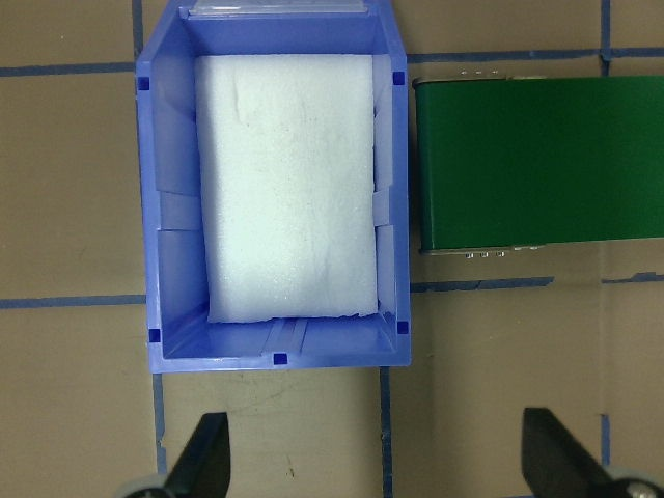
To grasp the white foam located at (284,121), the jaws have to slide left.
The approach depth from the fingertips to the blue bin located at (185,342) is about 24.3 cm.
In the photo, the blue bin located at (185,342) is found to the left of the gripper.
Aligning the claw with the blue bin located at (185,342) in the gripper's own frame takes 14.1 cm left and 4.9 cm down.
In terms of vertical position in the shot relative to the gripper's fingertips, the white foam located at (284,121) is further up.
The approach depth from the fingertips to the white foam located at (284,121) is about 32.6 cm.
